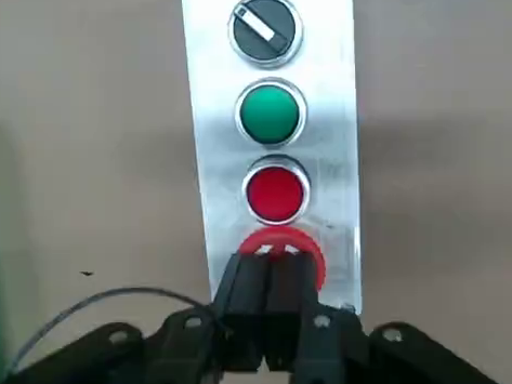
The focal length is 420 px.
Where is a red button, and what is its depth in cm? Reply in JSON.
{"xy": [275, 192], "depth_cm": 17.4}
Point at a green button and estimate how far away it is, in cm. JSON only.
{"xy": [270, 114], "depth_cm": 17.1}
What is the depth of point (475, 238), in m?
0.253
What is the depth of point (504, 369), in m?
0.267
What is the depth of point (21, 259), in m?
0.273
